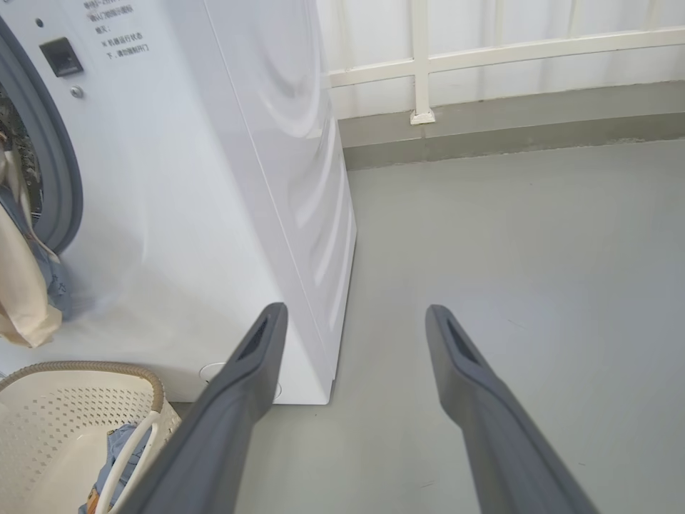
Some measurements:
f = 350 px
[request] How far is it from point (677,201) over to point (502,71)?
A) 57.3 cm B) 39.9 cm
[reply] A
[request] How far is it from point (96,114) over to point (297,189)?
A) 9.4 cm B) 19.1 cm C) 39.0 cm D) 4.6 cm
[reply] B
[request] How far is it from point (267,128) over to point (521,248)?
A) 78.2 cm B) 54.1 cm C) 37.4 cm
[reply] B
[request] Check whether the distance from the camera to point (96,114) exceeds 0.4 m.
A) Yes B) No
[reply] B
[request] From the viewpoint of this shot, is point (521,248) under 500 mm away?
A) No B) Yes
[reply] A
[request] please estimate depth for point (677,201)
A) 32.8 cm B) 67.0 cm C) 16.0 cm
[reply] B
